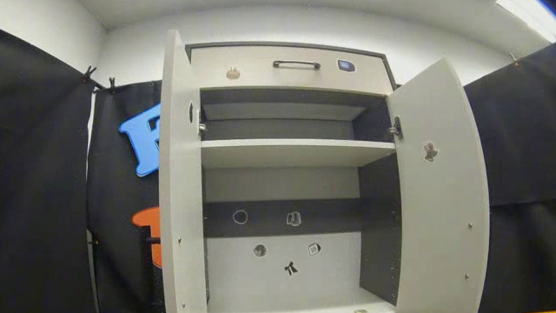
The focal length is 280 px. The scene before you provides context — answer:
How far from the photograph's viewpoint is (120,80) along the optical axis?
48.79 inches

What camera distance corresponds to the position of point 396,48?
1552 millimetres

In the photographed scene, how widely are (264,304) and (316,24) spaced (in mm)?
1714

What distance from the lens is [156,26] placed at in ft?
4.76

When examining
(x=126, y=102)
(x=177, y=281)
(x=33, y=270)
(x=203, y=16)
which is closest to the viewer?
(x=177, y=281)

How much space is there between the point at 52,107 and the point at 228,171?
2.311ft

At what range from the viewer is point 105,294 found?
28.79 inches

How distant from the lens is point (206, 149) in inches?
21.49

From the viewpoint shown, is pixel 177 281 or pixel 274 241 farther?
pixel 274 241

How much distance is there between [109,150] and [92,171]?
109 millimetres

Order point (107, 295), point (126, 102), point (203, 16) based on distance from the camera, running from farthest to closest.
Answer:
point (203, 16)
point (126, 102)
point (107, 295)

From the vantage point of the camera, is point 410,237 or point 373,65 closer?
point 410,237

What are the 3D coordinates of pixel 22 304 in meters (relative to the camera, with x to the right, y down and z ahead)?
(-0.737, 0.440, 0.430)

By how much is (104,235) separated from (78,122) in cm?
51.8

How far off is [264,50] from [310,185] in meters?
0.41

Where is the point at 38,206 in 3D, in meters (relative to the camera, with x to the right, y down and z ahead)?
(-0.745, 0.129, 0.624)

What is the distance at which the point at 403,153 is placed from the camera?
600mm

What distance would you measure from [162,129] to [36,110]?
0.75 meters

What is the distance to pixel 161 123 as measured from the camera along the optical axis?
30.7 cm

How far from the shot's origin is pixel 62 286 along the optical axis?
631 mm

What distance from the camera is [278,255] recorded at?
0.67m

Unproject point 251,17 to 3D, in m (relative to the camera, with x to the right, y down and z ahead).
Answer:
(-0.109, -1.009, 1.556)

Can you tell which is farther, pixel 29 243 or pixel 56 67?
pixel 56 67
